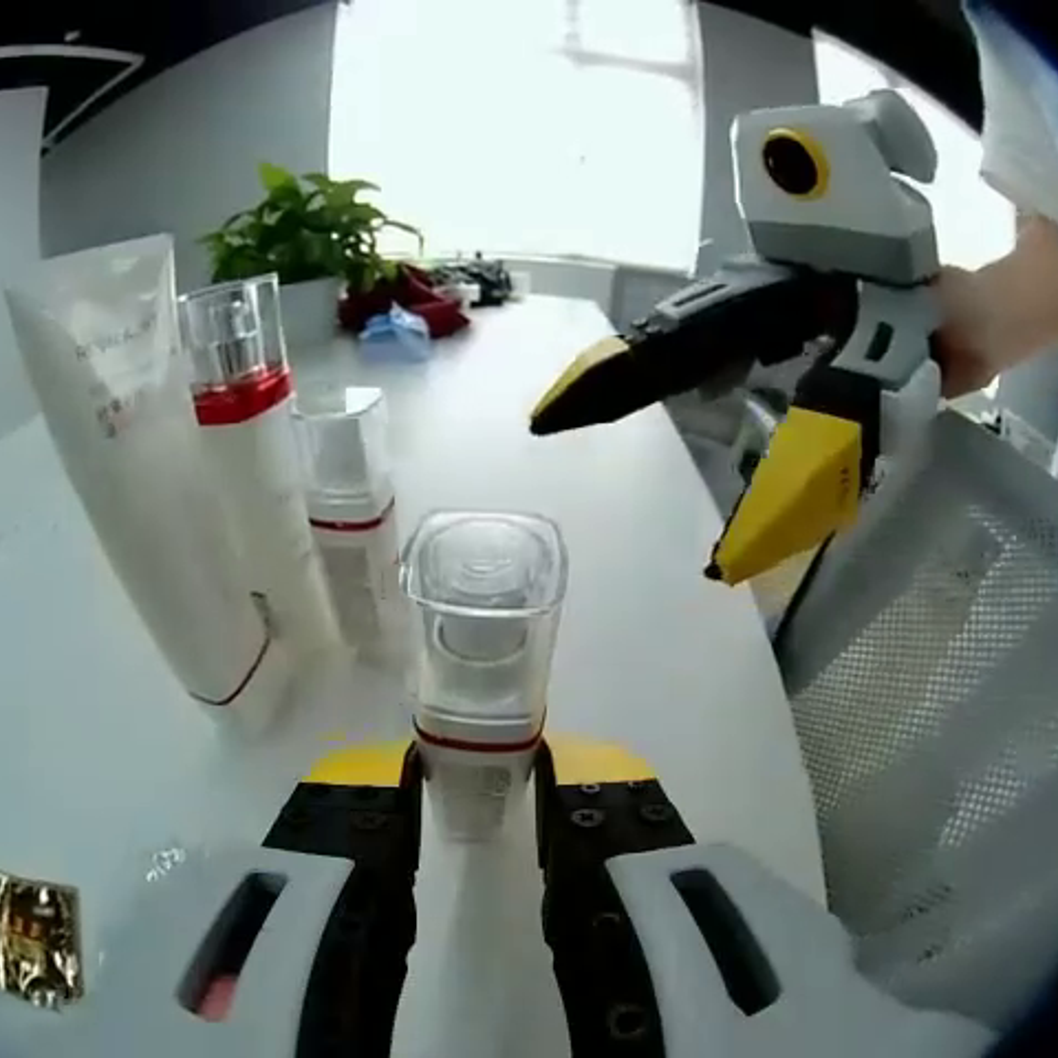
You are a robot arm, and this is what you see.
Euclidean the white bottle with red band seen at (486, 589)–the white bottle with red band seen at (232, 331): 0.13 meters
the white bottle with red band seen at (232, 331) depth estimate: 0.14 meters
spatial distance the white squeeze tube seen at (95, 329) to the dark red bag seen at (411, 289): 0.82 meters
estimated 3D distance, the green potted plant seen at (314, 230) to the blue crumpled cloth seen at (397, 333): 0.29 meters
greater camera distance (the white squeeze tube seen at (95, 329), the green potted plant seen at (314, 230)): the green potted plant
